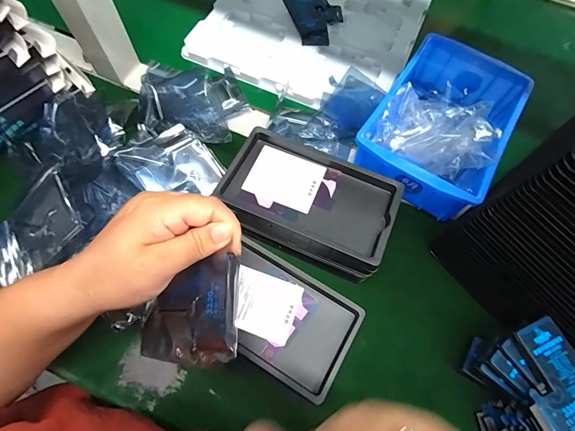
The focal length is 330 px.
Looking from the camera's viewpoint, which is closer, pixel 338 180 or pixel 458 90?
pixel 338 180

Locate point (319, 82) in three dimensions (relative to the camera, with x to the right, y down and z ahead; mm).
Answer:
(45, -184, 459)

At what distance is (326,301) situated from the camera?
0.320 meters

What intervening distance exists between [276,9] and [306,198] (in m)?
0.332

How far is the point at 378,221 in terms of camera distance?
0.310 m

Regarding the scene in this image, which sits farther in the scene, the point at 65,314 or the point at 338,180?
the point at 338,180

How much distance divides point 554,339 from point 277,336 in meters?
0.225

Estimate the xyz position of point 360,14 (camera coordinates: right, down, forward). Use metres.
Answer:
(0.109, -0.300, 0.496)

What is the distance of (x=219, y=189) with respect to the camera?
30.4 centimetres

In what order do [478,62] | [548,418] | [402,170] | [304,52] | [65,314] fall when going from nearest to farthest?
1. [65,314]
2. [548,418]
3. [402,170]
4. [478,62]
5. [304,52]

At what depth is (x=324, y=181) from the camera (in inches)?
12.76

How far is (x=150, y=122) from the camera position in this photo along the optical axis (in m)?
0.385

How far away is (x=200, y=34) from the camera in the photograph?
454mm

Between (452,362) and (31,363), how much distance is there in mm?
348

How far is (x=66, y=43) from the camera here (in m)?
0.457

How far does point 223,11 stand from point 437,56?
0.298 meters

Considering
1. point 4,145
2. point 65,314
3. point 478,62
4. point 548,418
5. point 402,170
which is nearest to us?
point 65,314

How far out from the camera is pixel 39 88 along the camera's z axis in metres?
0.354

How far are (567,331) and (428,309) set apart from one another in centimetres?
11.0

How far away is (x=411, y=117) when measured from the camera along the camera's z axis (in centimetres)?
36.3

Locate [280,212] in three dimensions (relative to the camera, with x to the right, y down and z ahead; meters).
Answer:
(-0.006, -0.003, 0.307)

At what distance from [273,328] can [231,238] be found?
0.125 meters

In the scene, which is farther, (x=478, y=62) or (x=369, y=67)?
(x=369, y=67)
